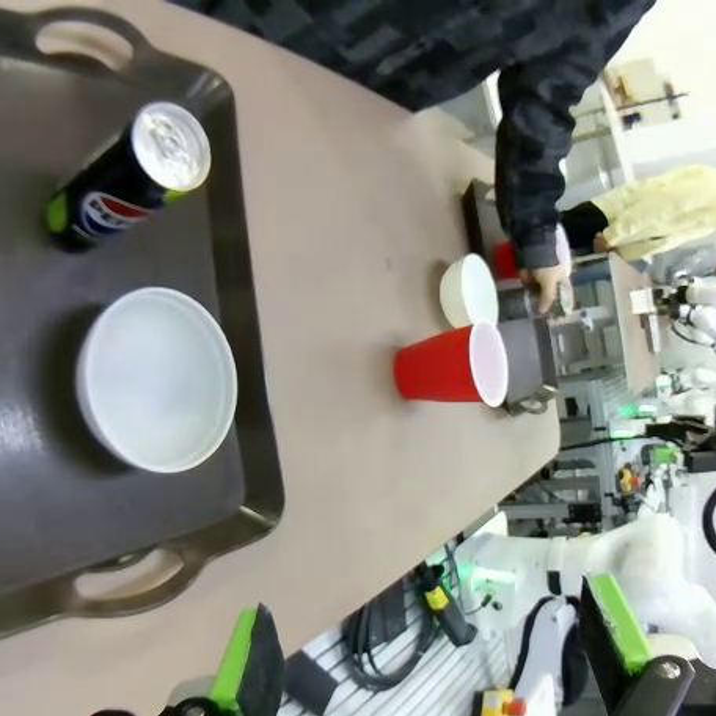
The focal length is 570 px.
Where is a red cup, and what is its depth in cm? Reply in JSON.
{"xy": [459, 365], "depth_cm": 62.0}
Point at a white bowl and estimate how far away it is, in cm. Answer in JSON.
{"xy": [156, 365], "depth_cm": 37.3}
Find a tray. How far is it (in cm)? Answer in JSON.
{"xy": [19, 506], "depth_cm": 29.2}
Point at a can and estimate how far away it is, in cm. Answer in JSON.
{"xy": [156, 160], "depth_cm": 26.9}
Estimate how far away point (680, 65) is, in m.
3.441
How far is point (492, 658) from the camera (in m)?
1.118
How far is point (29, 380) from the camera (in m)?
0.308
